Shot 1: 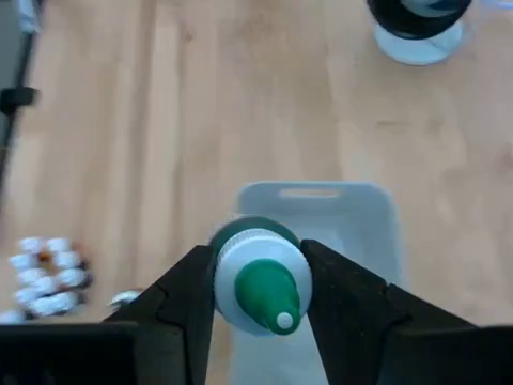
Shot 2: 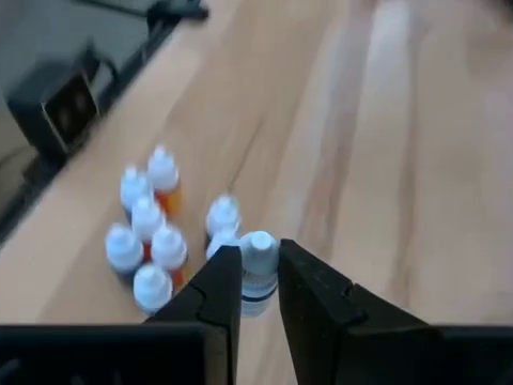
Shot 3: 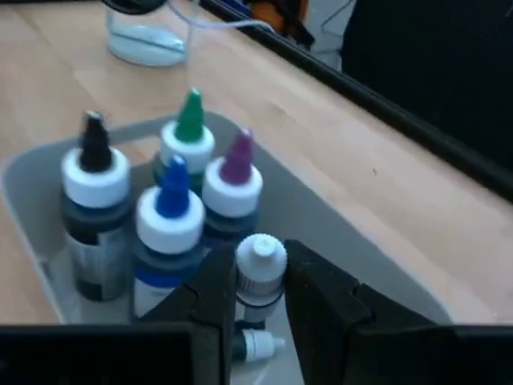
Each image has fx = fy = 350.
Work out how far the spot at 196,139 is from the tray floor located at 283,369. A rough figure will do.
138 mm.
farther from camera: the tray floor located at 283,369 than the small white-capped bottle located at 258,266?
Yes.
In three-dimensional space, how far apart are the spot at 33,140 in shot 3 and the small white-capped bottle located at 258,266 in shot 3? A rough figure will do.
278 mm.
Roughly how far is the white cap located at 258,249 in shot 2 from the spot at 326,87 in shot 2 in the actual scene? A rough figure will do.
234 mm.
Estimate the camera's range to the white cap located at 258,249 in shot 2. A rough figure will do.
108 mm.
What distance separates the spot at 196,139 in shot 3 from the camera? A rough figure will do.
167 mm.
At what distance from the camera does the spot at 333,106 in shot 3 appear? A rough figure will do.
455 mm.
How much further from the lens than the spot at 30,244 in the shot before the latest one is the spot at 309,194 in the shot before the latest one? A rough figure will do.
48 mm.
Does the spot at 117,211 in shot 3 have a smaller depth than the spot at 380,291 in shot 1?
No.
